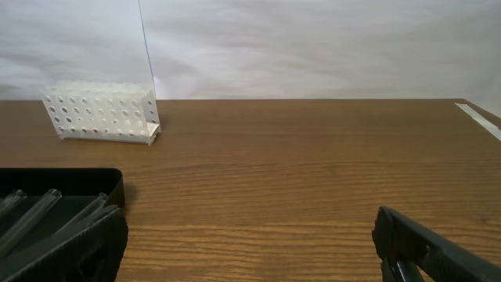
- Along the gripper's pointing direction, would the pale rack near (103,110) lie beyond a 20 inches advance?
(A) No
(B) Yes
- A
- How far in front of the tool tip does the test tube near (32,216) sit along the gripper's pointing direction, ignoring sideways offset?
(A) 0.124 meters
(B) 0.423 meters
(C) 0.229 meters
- A
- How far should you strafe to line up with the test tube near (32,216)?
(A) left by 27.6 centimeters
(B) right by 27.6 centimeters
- A
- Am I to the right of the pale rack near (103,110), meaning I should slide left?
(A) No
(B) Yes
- B
